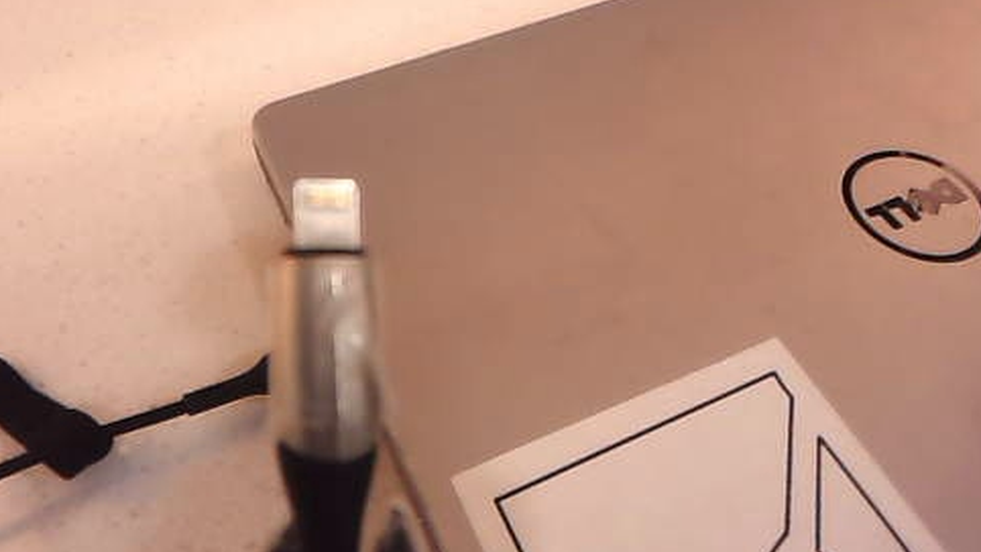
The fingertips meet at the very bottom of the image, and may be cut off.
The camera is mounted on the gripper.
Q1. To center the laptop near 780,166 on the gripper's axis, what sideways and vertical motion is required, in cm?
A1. 10.9 cm to the right, then 5.0 cm down.

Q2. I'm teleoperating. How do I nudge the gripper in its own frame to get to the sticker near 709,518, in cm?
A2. 6.8 cm to the right, then 8.5 cm down, then 7.7 cm forward.

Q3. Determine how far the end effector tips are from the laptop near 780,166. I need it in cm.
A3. 21.2 cm.

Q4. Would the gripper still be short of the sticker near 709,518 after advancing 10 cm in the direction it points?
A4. No.

